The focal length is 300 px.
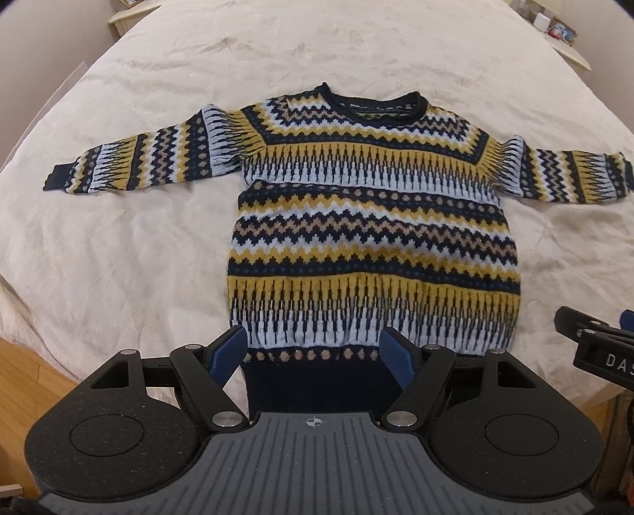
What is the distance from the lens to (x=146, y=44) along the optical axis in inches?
22.10

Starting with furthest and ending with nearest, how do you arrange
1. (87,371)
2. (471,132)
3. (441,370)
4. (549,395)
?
(471,132) → (87,371) → (441,370) → (549,395)

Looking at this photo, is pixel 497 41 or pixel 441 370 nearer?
pixel 441 370

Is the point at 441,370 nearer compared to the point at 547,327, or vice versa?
the point at 441,370

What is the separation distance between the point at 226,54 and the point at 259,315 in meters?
0.562

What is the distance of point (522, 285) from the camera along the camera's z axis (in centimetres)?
34.0

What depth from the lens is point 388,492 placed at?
40 mm

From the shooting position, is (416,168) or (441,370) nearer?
(441,370)

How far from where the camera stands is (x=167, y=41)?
0.556 metres

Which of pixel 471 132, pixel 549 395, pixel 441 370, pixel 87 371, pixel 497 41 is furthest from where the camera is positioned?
pixel 497 41

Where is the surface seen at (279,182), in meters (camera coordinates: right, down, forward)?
(-0.047, -0.110, 0.381)

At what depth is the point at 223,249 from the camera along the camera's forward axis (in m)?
0.359

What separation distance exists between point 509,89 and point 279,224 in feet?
2.123

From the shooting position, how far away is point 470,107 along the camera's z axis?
0.463m

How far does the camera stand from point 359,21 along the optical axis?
0.588 meters

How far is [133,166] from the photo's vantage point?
394 mm

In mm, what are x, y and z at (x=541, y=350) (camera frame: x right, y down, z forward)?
(318, 119, 314)

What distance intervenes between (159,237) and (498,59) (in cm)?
93.3

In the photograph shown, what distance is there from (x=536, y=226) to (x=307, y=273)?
0.375 meters

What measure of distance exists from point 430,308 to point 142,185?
437 millimetres

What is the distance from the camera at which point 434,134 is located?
0.425 metres

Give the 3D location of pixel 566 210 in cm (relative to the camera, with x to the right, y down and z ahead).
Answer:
(43.3, -9.5, 36.6)

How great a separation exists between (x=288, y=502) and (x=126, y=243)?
0.416 m
